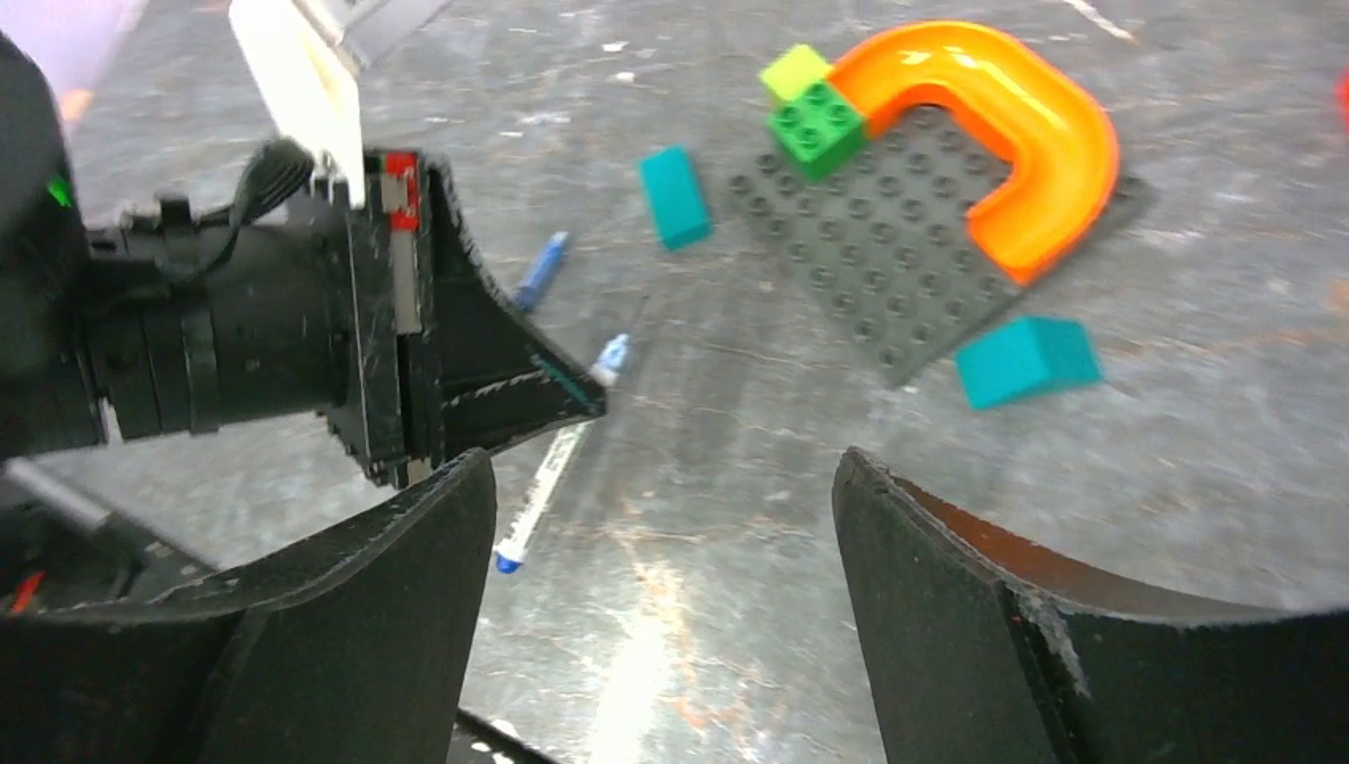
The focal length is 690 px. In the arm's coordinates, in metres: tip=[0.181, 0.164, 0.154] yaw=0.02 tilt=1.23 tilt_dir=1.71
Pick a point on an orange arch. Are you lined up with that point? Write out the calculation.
Orange arch: at (953, 64)
Where the gripper would land, going straight down: (788, 532)
Error right in the picture ≈ 0.086 m
Error up in the picture ≈ 0.187 m
Picture right, in the arm's axes = (cos(yaw), sin(yaw)) = (cos(0.02), sin(0.02)) = (1.000, 0.020)
Picture up, in the arm's axes = (-sin(yaw), cos(yaw)) = (-0.020, 1.000)
Move = error right · picture right + error up · picture up = 0.086 · (1.000, 0.020) + 0.187 · (-0.020, 1.000) = (0.082, 0.189) m
Target = tip + move = (0.181, 0.164) + (0.082, 0.189) = (0.263, 0.353) m
Distance to move = √(0.082² + 0.189²) = 0.206 m
Lined up (within 0.02 m)? 0.206 ≥ 0.02, so no
